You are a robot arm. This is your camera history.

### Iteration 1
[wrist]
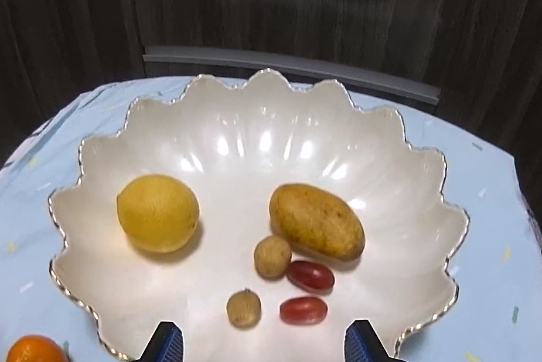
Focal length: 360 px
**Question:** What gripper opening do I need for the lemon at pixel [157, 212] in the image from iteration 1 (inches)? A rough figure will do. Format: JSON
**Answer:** {"result_in": 2}


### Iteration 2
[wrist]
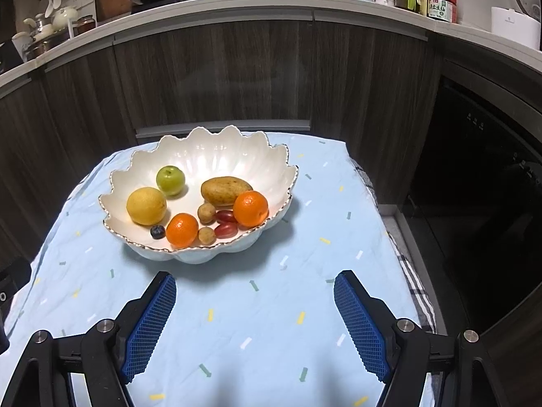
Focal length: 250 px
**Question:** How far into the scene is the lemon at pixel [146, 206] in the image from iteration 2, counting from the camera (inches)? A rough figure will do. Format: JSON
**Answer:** {"result_in": 13}

